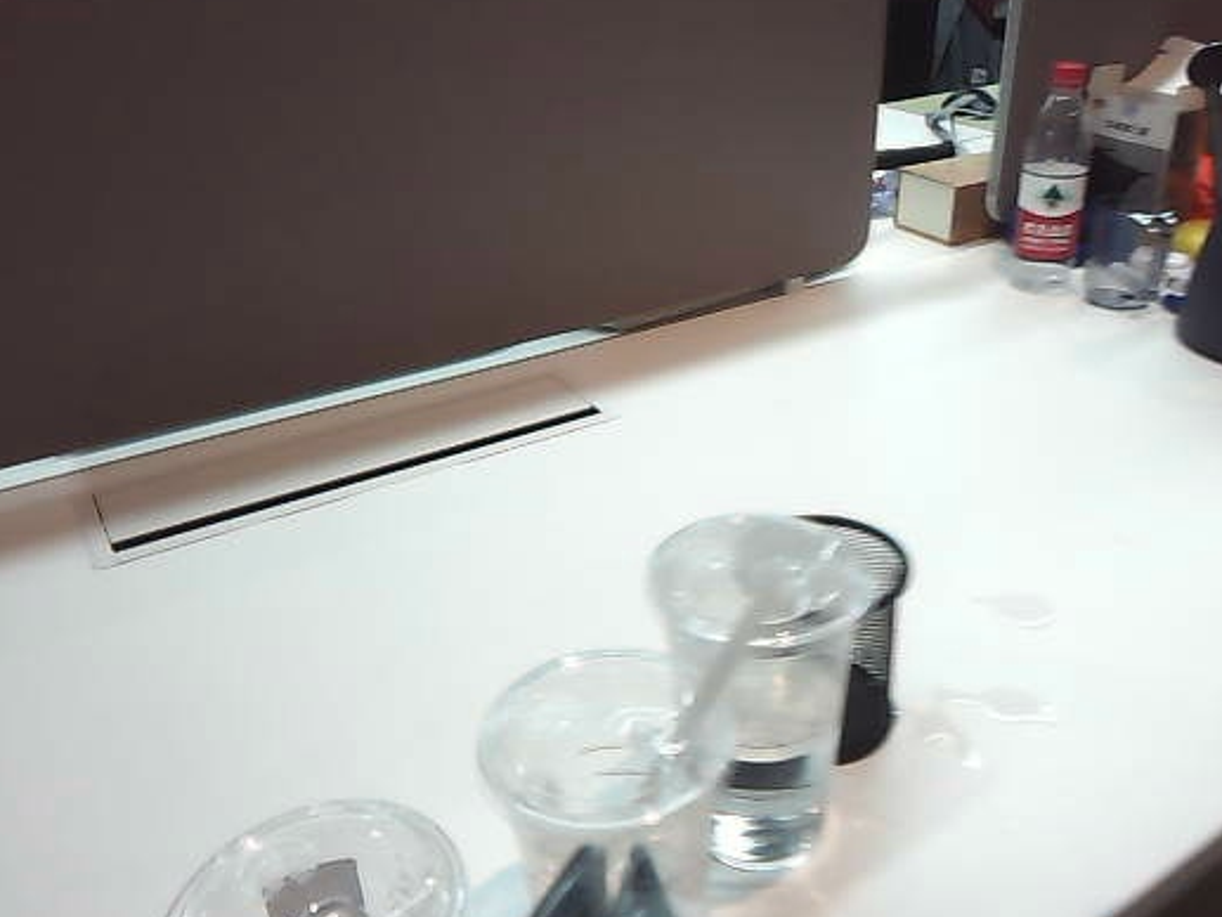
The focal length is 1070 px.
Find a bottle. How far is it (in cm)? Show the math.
Pixel: (1057, 159)
Opposite edges: (1037, 288), (1071, 61)
Size in the image = √((1071 − 1037)² + (288 − 61)²) = 230 px
Real size ≈ 23.3 cm
Distance from the camera = focal length × real size ÷ size in the image = 1070 × 23.3 ÷ 230 = 108.4 cm
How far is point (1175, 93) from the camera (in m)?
1.213
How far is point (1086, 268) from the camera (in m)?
1.162
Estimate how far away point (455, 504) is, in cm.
78.5
